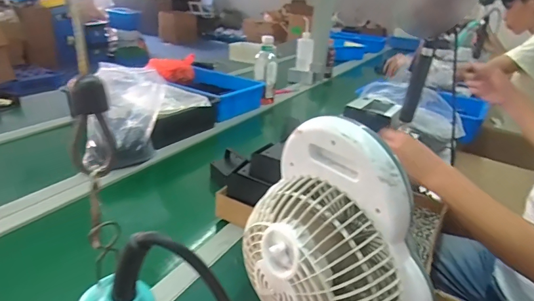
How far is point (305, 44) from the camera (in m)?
1.751
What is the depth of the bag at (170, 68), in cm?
141.2
